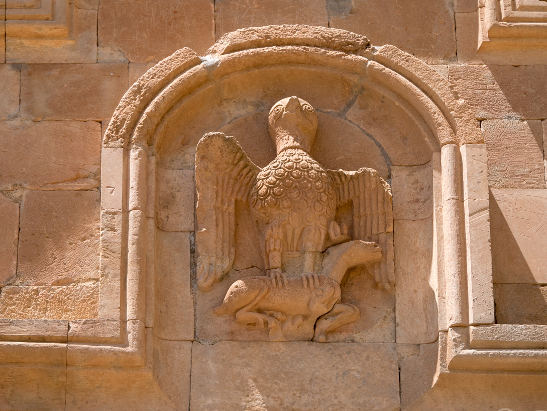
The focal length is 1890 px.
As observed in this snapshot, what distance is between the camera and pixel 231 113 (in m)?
11.9

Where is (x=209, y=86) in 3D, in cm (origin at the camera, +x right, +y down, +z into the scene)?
(-40, -73, 1163)

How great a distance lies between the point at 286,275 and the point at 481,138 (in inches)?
55.9

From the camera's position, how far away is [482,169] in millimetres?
10968

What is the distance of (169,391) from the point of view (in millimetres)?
10545

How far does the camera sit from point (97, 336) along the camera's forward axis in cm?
1021

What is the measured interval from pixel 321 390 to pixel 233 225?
1173mm

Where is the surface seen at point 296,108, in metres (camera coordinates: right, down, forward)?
(0.14, -0.58, 11.28)

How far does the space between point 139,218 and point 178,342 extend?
29.3 inches

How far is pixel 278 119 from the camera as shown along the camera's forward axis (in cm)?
1133

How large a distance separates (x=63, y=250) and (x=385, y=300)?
194cm

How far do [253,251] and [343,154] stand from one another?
935 mm

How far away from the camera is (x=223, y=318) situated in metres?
10.9

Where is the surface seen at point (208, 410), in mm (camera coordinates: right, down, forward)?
(-363, 1135, 10494)

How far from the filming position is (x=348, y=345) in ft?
35.4

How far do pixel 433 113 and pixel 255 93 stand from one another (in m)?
1.27

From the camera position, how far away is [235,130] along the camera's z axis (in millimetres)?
11734

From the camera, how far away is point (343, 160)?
38.2 ft
